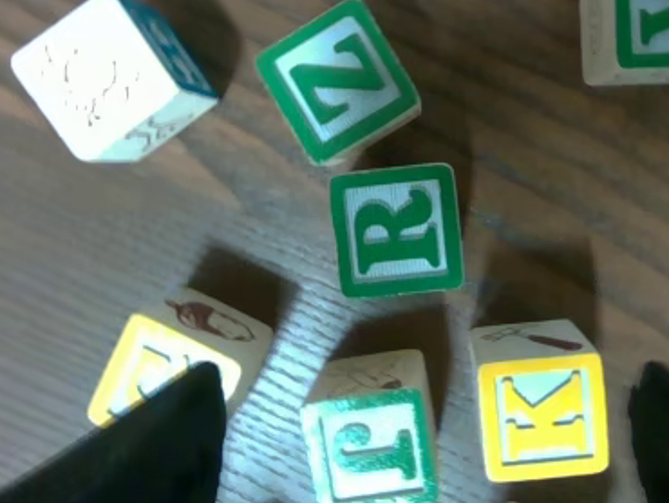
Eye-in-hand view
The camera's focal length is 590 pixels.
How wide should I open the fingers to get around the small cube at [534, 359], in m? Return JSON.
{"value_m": 0.030}
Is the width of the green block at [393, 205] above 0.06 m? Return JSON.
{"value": false}
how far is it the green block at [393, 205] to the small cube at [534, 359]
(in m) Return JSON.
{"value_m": 0.050}
